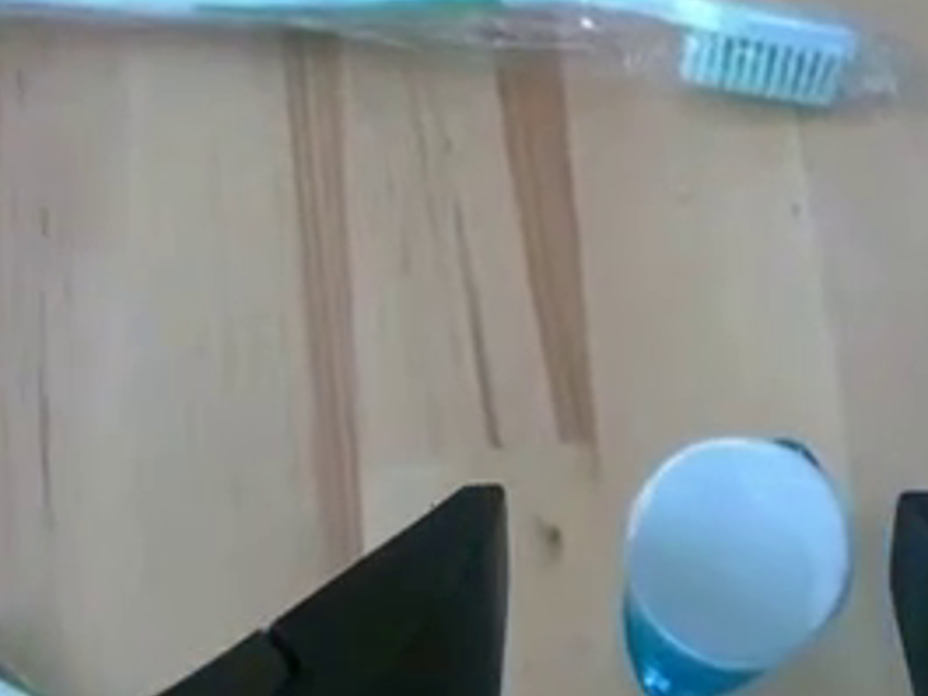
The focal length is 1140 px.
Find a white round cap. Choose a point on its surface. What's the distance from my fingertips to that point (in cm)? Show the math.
Where the fingertips would meet: pixel (714, 560), depth ≈ 11.0 cm
White round cap: pixel (730, 568), depth ≈ 11.1 cm
Forward = object depth - fingertip depth = 11.1 - 11.0 = 0.1 cm
Right of the fingertips ≈ 0.2 cm
Down from the fingertips ≈ 0.1 cm
Total distance = √(forward² + right² + down²) = √(0.1² + 0.2² + 0.1²) = 0.2 cm
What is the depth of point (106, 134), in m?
0.225
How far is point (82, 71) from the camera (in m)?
0.229
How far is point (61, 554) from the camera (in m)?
0.205
